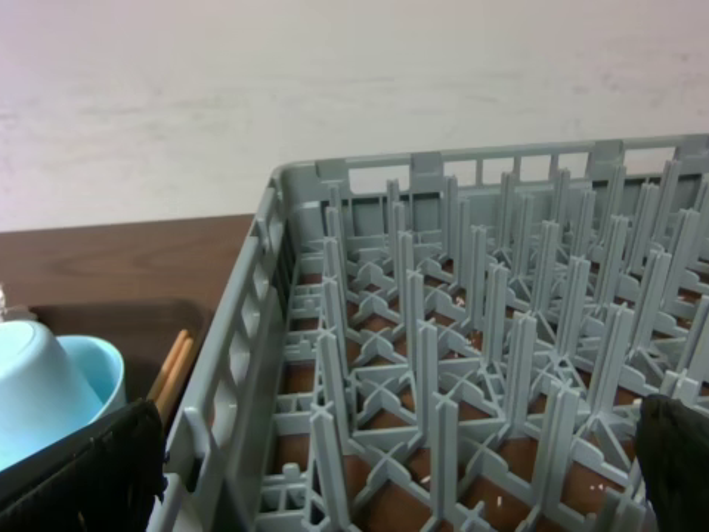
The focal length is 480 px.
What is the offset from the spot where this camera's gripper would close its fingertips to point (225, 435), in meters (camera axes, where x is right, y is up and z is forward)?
(-0.066, -0.044, 0.132)

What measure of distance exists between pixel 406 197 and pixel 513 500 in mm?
308

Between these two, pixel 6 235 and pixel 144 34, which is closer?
pixel 144 34

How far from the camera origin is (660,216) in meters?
0.443

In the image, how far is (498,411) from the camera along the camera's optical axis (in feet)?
0.941

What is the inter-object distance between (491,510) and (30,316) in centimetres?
40.2

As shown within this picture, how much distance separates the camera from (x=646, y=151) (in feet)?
1.523

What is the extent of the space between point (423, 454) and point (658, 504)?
0.664 feet

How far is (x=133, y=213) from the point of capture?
2.041ft

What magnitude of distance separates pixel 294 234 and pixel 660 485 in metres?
0.411

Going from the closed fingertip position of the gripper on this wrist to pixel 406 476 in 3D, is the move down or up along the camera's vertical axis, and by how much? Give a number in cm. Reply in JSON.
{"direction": "down", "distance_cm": 7.8}

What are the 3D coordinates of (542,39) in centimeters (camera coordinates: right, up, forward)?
(20.9, 25.2, 51.5)

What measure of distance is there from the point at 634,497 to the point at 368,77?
0.468m

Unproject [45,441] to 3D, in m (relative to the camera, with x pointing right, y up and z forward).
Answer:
(-0.162, -0.092, 0.263)

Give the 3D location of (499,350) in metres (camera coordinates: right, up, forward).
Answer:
(0.100, -0.058, 0.322)

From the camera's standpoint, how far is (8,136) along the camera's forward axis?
57.9 cm

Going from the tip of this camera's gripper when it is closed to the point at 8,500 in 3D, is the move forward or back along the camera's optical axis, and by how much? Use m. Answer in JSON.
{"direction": "back", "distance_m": 0.032}

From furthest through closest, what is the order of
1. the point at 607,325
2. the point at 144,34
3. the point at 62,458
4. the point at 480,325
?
the point at 144,34 > the point at 480,325 > the point at 607,325 > the point at 62,458

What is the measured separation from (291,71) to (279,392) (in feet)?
1.210

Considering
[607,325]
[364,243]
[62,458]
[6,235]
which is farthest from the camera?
[6,235]

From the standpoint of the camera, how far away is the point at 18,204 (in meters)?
0.619

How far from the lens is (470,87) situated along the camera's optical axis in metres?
0.541

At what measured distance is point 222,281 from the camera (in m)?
0.486

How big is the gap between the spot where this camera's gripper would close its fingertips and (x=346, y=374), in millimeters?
235

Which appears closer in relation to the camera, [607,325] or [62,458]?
[62,458]

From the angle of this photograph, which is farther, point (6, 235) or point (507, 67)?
point (6, 235)

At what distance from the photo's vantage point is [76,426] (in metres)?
0.273
